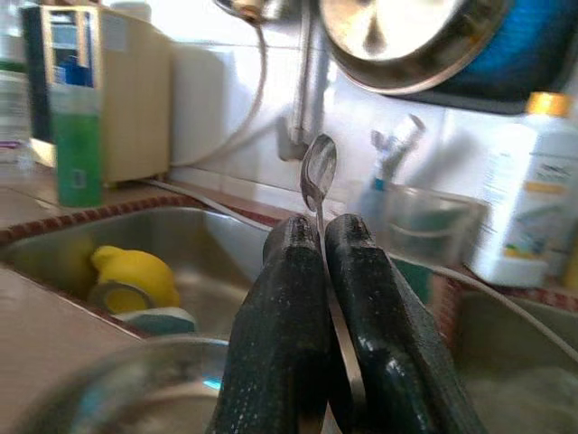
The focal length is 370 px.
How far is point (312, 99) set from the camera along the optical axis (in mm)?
591

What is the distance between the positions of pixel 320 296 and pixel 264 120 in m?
0.60

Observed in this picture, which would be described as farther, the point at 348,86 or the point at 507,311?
the point at 348,86

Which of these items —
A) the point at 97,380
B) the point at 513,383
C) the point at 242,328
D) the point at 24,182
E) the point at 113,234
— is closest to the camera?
the point at 242,328

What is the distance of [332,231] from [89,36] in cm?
60.7

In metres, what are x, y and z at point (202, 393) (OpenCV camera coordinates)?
(-0.051, 0.108, 0.216)

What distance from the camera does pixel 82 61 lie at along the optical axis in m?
0.56

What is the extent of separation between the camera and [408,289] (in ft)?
0.22

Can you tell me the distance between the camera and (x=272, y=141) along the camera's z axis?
0.64m

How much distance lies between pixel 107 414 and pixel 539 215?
45.2cm

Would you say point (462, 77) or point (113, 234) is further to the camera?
point (113, 234)

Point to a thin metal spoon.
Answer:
(318, 172)

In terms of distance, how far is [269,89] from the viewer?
62.6cm

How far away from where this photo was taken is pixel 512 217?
0.41 metres

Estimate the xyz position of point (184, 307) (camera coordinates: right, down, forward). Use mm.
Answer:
(-165, 153, 583)

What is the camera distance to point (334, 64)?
56.7 cm

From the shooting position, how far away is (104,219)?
53.1 cm

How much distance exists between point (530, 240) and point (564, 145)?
0.11 m
